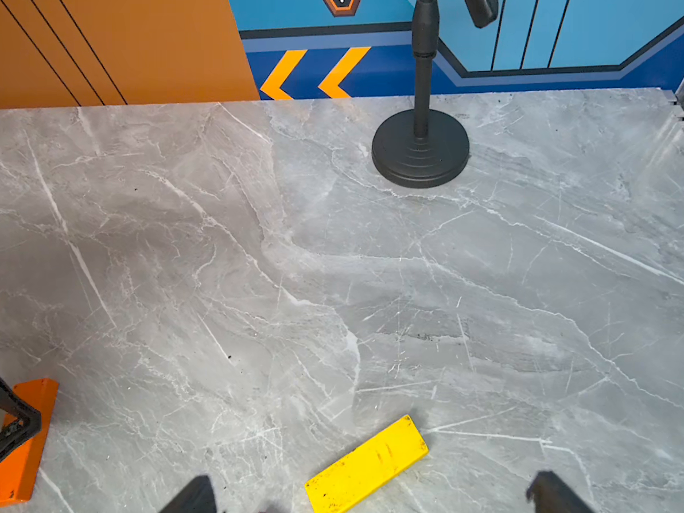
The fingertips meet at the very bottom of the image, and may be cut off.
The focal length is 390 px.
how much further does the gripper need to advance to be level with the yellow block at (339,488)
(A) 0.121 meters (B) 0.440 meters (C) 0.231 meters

(A) 0.121 meters

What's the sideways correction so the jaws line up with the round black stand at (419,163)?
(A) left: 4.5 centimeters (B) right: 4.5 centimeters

(B) right: 4.5 centimeters

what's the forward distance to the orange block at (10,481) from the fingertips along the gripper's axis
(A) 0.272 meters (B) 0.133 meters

(B) 0.133 meters

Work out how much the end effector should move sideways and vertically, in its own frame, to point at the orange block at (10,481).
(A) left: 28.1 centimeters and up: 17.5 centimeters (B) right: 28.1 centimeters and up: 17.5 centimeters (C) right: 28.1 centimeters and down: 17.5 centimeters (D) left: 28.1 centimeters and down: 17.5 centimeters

(D) left: 28.1 centimeters and down: 17.5 centimeters

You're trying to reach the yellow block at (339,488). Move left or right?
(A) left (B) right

(A) left

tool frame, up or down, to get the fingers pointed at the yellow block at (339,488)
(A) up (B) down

(B) down

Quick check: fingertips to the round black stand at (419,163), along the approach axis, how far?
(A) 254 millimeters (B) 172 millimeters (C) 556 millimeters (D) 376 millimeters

(D) 376 millimeters

